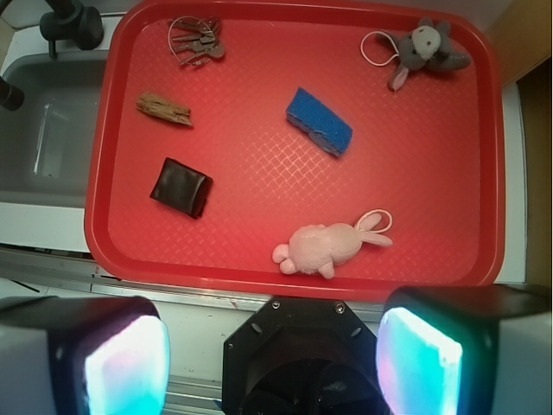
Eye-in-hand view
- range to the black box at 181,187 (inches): 10.5
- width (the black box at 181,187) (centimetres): 4.9
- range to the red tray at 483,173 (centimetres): 27.7
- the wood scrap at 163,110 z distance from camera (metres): 0.281
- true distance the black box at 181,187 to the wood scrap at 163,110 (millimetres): 83
